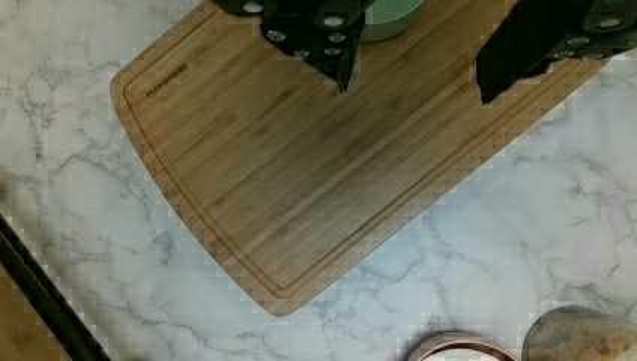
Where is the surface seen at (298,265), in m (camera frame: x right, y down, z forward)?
(-0.025, 0.084, 0.432)

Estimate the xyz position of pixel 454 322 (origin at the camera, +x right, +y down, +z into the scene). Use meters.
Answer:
(0.119, 0.135, 0.428)

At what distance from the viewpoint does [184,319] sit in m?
0.45

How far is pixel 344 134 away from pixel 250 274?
16.0 cm

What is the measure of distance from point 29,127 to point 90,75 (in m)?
0.08

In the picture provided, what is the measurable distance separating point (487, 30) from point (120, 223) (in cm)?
40.5

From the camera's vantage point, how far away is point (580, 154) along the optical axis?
1.418 feet

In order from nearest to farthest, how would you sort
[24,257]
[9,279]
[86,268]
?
[24,257], [9,279], [86,268]

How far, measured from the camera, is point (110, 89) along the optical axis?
18.64 inches

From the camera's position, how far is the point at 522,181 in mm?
435

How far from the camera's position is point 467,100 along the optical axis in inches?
17.26

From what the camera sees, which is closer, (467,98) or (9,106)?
(467,98)

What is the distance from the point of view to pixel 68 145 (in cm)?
48.1

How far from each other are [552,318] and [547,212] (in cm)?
9.3

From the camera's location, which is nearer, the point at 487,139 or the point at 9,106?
the point at 487,139

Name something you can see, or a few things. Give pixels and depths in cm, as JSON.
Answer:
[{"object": "cutting board", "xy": [314, 158], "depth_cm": 44.4}]

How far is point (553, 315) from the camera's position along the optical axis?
41.1 centimetres

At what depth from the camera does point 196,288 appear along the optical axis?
453mm
